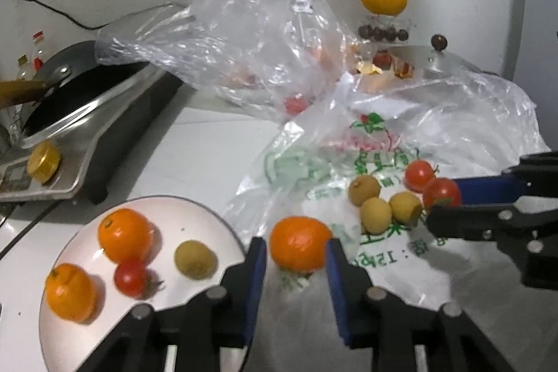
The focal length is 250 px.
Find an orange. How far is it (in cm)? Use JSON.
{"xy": [298, 239], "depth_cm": 13.7}
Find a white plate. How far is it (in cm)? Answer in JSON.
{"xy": [176, 218], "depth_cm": 17.8}
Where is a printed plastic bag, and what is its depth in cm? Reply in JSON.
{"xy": [259, 36], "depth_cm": 26.4}
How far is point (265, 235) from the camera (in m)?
0.174
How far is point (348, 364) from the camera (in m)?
0.112
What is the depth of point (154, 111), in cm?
34.1
